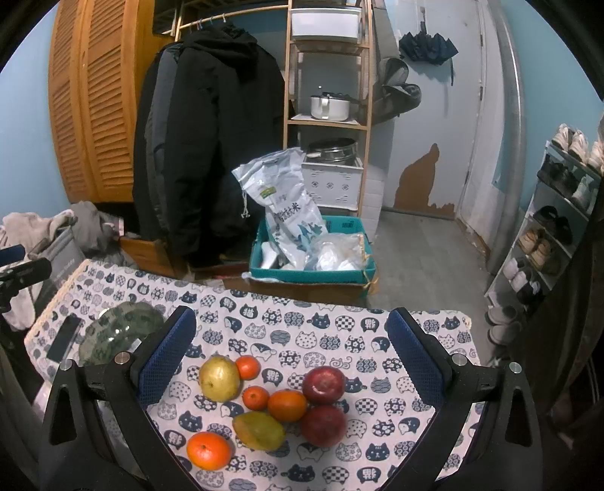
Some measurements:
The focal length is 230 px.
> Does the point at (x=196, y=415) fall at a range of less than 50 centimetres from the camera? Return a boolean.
True
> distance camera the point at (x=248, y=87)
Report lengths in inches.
26.2 inches or so.
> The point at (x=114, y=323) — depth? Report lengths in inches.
Somewhere near 16.9 inches.
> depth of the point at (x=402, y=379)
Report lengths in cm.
The point at (x=402, y=379) sits about 35.2 centimetres away.
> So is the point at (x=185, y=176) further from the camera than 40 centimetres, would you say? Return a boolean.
True
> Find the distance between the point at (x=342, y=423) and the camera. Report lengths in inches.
About 10.2 inches from the camera.
